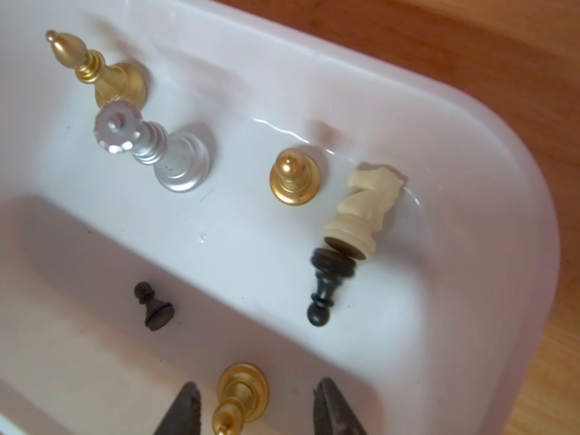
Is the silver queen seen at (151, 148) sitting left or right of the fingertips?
Should be left.

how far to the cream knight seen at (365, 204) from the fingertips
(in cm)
My estimate: 9.2 centimeters.

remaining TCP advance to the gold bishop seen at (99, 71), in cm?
11.5 centimeters in the pointing direction.

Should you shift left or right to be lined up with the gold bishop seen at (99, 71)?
Left!

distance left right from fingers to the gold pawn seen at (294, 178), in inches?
0.6 inches to the right, roughly.

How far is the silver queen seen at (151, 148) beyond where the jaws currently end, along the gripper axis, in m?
0.071 meters more.

